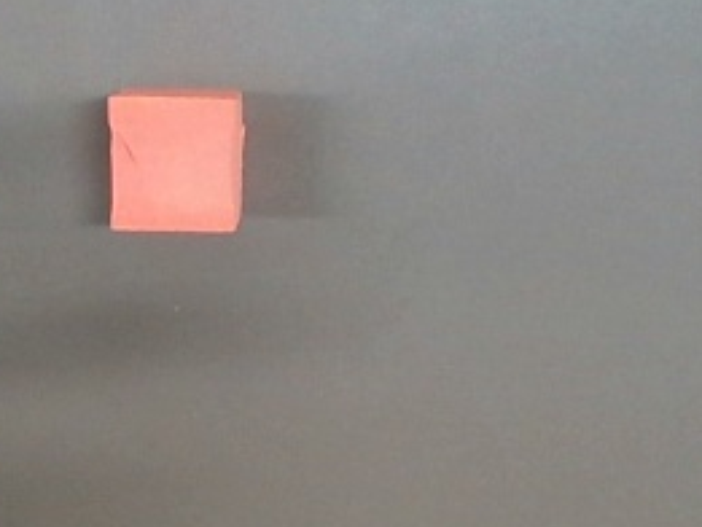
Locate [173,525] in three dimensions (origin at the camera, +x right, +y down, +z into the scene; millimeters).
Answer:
(-101, 149, 586)

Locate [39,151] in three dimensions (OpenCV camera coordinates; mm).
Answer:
(-163, -58, 532)

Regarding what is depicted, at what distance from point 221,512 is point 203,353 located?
0.095m

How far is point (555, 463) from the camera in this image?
0.586 meters

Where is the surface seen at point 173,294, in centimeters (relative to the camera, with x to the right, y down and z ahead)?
(-9.6, 1.6, 55.4)

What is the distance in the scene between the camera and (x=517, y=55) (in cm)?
53.0

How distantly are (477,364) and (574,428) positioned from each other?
66 mm

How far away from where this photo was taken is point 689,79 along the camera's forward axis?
1.760ft

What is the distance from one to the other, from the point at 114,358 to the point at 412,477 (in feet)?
0.583

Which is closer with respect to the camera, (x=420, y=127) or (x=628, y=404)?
(x=420, y=127)

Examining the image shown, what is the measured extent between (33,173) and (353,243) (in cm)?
17.2

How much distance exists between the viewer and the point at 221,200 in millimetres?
492

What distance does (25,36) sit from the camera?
1.698ft

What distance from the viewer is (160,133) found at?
1.596ft

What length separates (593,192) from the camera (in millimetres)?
549

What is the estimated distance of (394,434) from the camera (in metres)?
0.578

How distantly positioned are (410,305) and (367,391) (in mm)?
54

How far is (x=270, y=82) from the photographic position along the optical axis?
529 mm

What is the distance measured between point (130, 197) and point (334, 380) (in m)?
0.156

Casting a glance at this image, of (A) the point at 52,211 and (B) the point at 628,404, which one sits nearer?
(A) the point at 52,211
